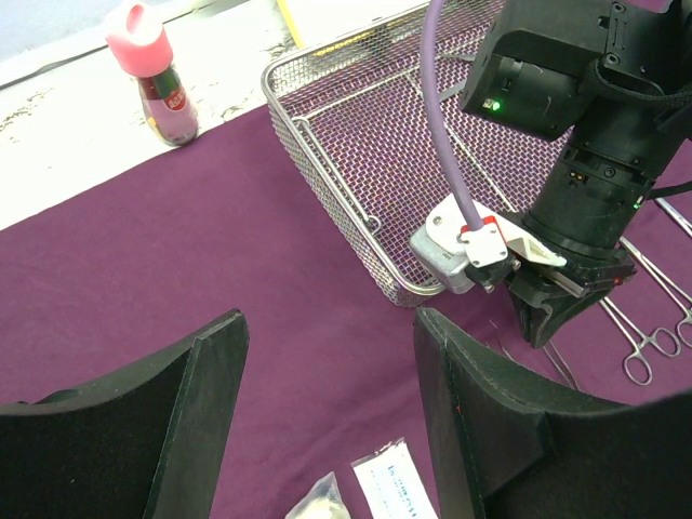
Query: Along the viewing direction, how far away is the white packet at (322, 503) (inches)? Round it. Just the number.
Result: 12
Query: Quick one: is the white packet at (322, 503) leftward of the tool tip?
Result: yep
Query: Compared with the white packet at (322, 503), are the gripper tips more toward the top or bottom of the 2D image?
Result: top
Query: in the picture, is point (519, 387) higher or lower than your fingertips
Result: lower
